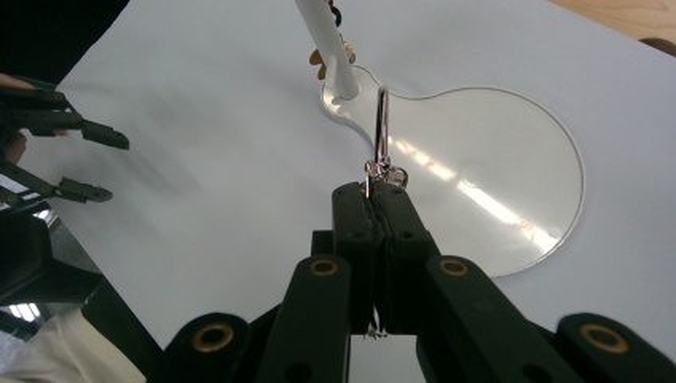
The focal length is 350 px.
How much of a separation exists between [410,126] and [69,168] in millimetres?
419

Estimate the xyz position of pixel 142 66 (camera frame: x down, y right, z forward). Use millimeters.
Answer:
(-157, -246, 434)

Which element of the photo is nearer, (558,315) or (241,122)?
(558,315)

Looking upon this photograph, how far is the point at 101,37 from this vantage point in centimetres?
46.3

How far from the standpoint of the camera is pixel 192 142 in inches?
15.46

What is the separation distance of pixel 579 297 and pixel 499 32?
9.73 inches

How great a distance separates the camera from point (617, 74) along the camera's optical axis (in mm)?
299

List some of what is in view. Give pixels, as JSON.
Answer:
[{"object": "shiny metal key ring", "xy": [383, 133]}]

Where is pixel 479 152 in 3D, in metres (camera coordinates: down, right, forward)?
(-0.034, 0.126, 0.308)

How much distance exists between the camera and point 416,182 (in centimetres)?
31.3

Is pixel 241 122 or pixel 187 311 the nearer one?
pixel 187 311

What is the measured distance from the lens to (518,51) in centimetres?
32.4

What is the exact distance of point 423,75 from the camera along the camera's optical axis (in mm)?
342

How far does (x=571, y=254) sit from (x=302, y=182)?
244mm

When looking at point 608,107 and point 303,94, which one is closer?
point 608,107

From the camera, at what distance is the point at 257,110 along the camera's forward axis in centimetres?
38.0

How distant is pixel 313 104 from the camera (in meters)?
0.365

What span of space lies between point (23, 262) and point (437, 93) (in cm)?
54.5
